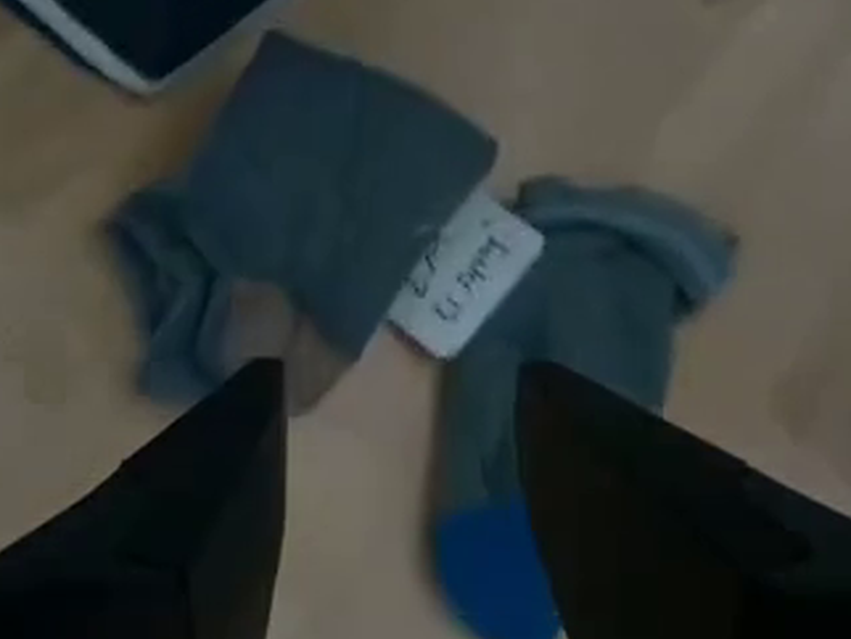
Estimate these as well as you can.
Relative to the jaws, the side-to-side position of the white tag at [466, 278] is 3.1 cm right.
In the gripper's forward direction, the gap from the tips to the white tag at [466, 278] measures 14.1 cm.
